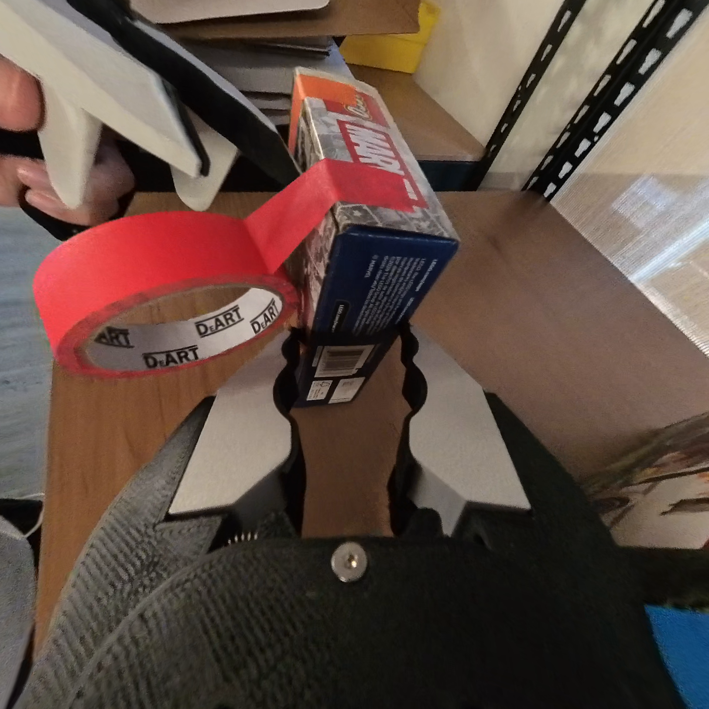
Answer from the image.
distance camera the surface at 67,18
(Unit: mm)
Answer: ~77 mm
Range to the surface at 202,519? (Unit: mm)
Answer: ~60 mm
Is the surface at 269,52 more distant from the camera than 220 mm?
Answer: Yes
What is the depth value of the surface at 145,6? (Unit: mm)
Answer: ~230 mm
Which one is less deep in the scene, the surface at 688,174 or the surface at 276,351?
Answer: The surface at 276,351
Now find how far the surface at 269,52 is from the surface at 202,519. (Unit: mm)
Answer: ~495 mm
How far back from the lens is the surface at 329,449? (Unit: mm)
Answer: ~195 mm
